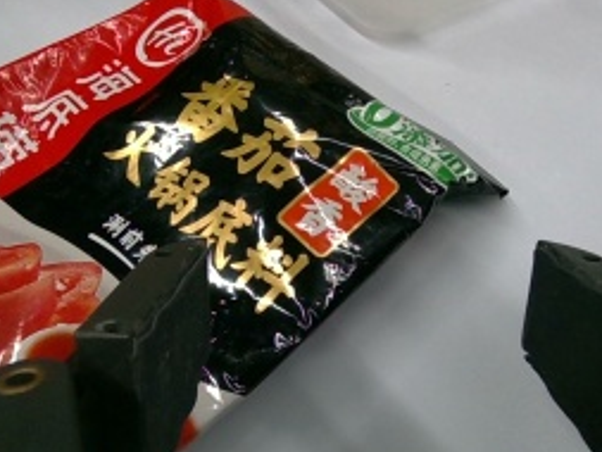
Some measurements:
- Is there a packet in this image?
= yes
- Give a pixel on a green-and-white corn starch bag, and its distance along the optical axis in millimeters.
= not in the image
